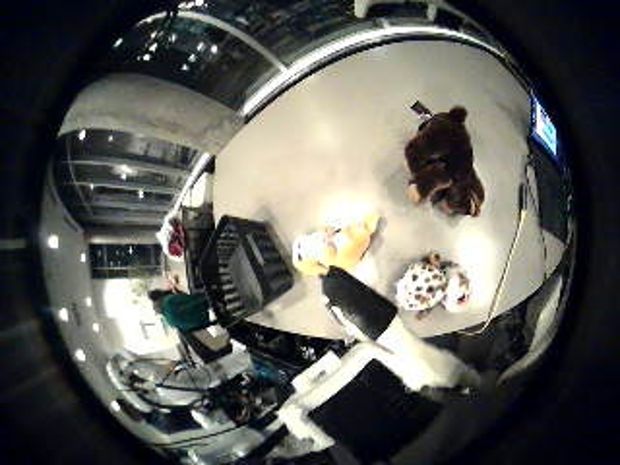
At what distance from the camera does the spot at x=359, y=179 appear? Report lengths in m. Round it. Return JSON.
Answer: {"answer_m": 0.34}
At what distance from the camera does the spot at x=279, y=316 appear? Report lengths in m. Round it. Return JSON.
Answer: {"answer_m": 0.46}
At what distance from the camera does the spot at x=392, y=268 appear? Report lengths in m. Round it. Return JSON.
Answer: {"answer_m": 0.29}
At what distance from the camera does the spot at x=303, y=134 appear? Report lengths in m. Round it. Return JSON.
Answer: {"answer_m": 0.43}
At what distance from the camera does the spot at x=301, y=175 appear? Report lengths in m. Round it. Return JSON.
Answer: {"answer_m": 0.43}
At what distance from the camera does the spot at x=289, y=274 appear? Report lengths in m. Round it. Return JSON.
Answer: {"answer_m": 0.43}
